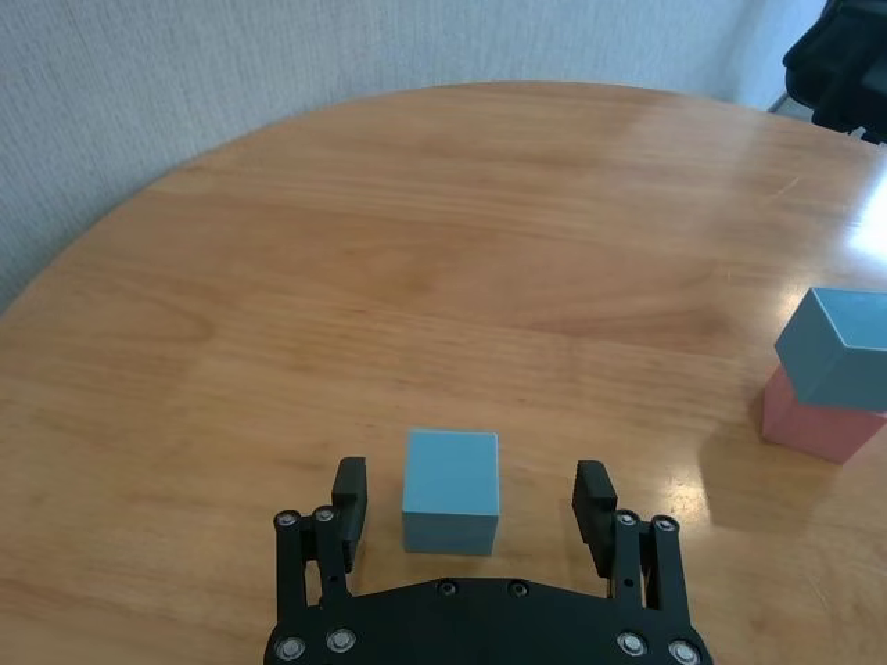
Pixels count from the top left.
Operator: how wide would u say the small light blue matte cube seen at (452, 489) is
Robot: 0.030 m
